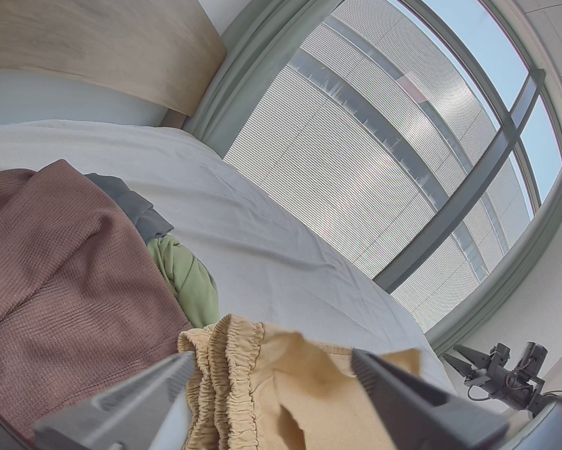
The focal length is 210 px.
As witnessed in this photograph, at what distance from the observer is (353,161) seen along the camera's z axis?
114.5 centimetres

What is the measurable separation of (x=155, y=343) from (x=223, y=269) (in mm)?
193

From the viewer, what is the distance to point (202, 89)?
877mm

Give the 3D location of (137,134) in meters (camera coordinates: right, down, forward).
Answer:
(-0.421, -0.284, 0.508)

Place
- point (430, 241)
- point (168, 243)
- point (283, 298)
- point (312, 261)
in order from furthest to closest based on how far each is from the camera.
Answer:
point (430, 241) > point (312, 261) > point (283, 298) > point (168, 243)

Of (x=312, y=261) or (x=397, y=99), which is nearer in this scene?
(x=312, y=261)

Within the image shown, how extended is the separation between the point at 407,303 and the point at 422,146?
1121mm

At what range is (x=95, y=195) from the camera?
146mm

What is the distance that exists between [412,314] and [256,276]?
1.643 metres

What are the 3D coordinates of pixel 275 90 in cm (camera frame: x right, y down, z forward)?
(-2.3, -73.4, 102.4)

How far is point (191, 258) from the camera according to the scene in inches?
8.58

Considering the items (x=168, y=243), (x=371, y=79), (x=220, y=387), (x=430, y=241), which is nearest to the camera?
(x=220, y=387)

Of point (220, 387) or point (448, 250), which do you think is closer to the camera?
point (220, 387)

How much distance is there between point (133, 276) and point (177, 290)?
4.5 centimetres

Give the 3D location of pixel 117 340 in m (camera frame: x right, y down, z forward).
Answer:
(-0.115, 0.079, 0.103)

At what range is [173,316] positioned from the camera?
155 millimetres

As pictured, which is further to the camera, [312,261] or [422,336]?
[422,336]

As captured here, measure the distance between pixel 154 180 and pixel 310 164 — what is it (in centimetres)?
91.2

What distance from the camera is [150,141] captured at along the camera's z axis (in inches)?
20.90

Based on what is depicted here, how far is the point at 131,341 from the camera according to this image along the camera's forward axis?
111 mm

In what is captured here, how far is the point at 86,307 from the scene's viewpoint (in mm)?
103

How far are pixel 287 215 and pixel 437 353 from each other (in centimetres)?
180.8

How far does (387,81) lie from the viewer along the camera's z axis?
1.004m
